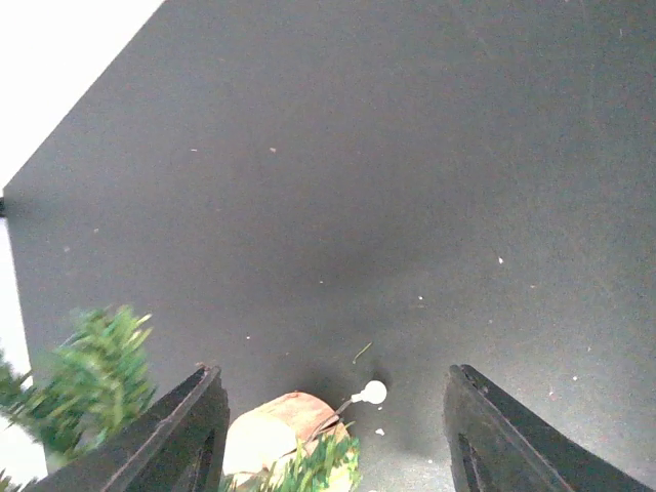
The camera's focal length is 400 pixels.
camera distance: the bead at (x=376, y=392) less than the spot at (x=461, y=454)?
nope

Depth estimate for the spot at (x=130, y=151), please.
47.3 cm

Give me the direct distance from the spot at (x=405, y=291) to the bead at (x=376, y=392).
7.9 cm

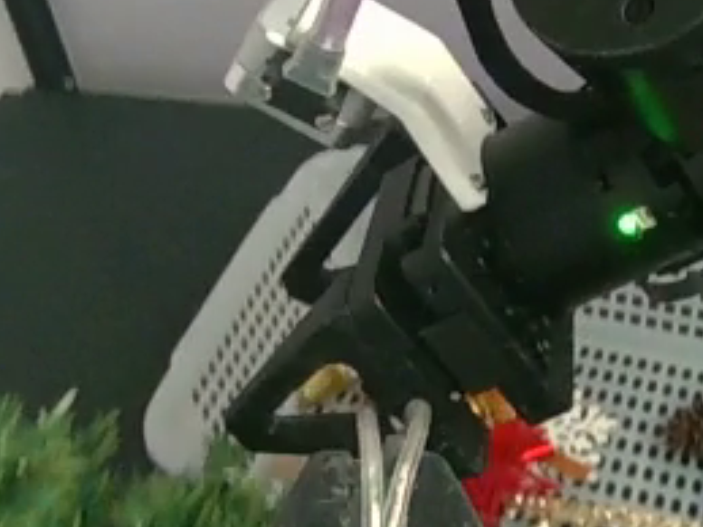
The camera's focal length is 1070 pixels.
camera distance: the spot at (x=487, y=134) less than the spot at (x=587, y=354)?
yep

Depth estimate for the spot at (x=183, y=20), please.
98.9 cm

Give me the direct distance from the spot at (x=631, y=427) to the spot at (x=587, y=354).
6.4 cm

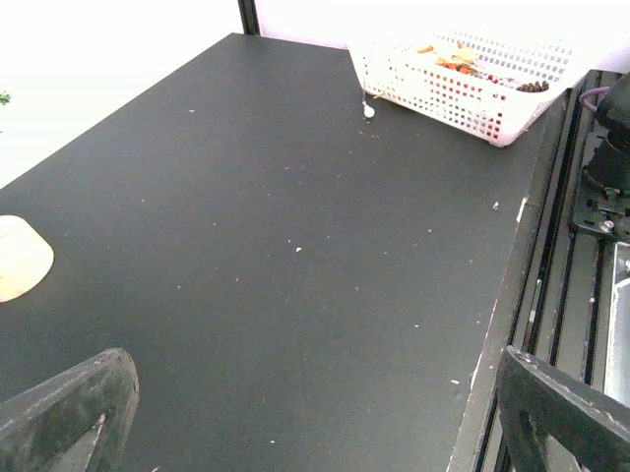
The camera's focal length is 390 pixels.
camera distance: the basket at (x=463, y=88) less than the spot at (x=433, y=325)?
nope

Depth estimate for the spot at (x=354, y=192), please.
51.9 cm

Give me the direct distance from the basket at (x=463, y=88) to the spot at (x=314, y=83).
28.2 cm

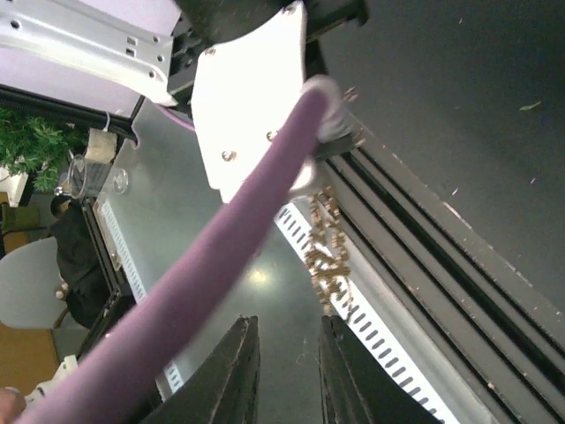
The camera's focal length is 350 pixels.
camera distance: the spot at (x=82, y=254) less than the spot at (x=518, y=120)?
nope

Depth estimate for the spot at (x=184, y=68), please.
17.2 cm

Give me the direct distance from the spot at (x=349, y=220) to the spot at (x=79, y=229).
85.6 cm

